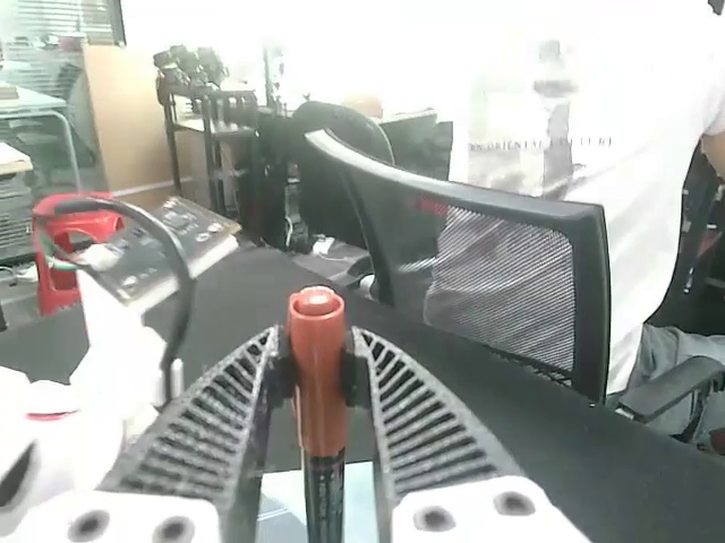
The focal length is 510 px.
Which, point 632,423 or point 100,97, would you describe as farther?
point 100,97

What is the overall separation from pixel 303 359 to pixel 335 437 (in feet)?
0.088

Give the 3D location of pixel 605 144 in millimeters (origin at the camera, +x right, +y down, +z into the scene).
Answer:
(281, -136, 581)

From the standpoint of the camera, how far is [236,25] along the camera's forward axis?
2524 millimetres

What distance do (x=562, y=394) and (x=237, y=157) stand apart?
203.8 cm

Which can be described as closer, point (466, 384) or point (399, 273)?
point (466, 384)

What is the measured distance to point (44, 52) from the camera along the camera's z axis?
259.7 centimetres

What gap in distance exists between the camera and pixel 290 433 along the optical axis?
45.7cm

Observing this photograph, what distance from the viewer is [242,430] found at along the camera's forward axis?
9.5 centimetres

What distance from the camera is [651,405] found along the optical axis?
0.693 metres

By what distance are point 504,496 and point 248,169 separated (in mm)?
2338

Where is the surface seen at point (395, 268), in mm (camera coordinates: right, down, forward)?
(61, 6, 780)

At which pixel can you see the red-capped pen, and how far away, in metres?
[315,322], 0.122 metres

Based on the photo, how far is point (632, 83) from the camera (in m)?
0.558

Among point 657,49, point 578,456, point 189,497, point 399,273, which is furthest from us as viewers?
point 399,273

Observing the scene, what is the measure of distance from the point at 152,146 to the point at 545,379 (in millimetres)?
2370

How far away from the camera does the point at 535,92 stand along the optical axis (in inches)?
23.90

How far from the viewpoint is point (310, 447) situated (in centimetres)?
13.9
